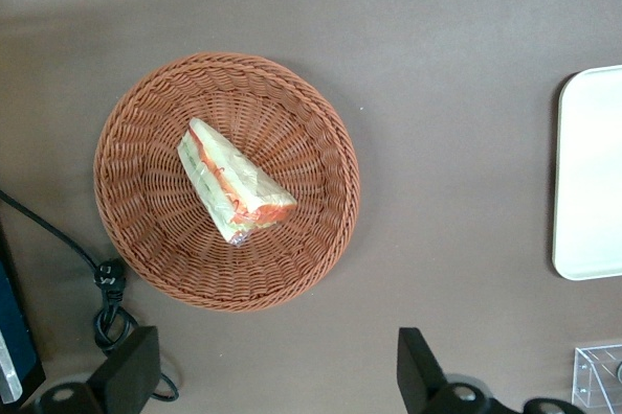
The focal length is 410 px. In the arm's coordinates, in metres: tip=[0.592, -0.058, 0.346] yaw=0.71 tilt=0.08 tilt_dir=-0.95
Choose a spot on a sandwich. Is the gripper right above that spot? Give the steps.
Sandwich: pixel (231, 181)
Going straight down, the gripper lands at: (301, 181)
Error right in the picture ≈ -0.065 m
Error up in the picture ≈ 0.019 m
Picture right, in the arm's axes = (cos(yaw), sin(yaw)) = (cos(0.71), sin(0.71)) = (0.758, 0.652)
Picture up, in the arm's axes = (-sin(yaw), cos(yaw)) = (-0.652, 0.758)
Move = error right · picture right + error up · picture up = -0.065 · (0.758, 0.652) + 0.019 · (-0.652, 0.758) = (-0.062, -0.028) m
New position = tip + move = (0.592, -0.058) + (-0.062, -0.028) = (0.530, -0.086) m
Distance to move = √((-0.062)² + (-0.028)²) = 0.068 m
Lined up (within 0.02 m)? 0.068 ≥ 0.02, so no
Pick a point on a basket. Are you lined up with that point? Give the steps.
Basket: pixel (141, 231)
Going straight down, the gripper lands at: (301, 181)
Error right in the picture ≈ -0.191 m
Error up in the picture ≈ -0.055 m
Picture right, in the arm's axes = (cos(yaw), sin(yaw)) = (cos(0.71), sin(0.71)) = (0.758, 0.652)
Picture up, in the arm's axes = (-sin(yaw), cos(yaw)) = (-0.652, 0.758)
Move = error right · picture right + error up · picture up = -0.191 · (0.758, 0.652) + (-0.055) · (-0.652, 0.758) = (-0.109, -0.166) m
New position = tip + move = (0.592, -0.058) + (-0.109, -0.166) = (0.483, -0.224) m
Distance to move = √((-0.109)² + (-0.166)²) = 0.199 m
Lined up (within 0.02 m)? 0.199 ≥ 0.02, so no
